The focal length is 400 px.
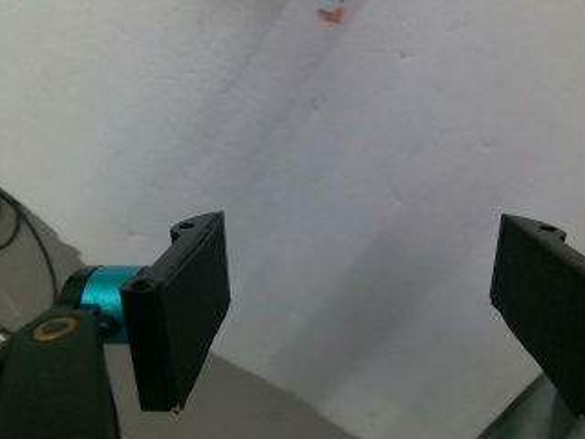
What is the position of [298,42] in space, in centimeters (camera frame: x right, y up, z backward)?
(0.3, 6.4, -14.3)

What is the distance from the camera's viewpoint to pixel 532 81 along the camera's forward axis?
0.13 m

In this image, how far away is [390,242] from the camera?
0.15 m

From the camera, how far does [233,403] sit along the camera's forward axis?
0.17 meters

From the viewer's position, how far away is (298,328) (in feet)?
0.52

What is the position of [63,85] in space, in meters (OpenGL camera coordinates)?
(-0.090, 0.053, -0.162)

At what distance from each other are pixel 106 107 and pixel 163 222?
0.163ft

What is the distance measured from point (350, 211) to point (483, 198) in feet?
0.16

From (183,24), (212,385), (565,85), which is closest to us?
(565,85)

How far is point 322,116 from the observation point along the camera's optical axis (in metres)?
0.14

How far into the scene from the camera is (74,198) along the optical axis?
0.17 metres

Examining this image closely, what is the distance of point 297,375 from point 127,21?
0.503 ft

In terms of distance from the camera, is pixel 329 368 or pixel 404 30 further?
pixel 329 368

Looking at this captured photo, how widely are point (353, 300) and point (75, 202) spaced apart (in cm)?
12.0

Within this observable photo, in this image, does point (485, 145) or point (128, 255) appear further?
point (128, 255)

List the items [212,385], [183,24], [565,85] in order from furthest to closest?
[212,385] > [183,24] > [565,85]

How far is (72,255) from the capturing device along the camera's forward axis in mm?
173

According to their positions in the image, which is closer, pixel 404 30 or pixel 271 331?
pixel 404 30

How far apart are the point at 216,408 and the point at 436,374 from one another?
0.09 m

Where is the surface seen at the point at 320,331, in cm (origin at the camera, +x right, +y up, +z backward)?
(1.2, -4.5, -15.8)

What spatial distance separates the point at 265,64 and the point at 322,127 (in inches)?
1.21

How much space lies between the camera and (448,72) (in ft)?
0.44

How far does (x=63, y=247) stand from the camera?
0.17m
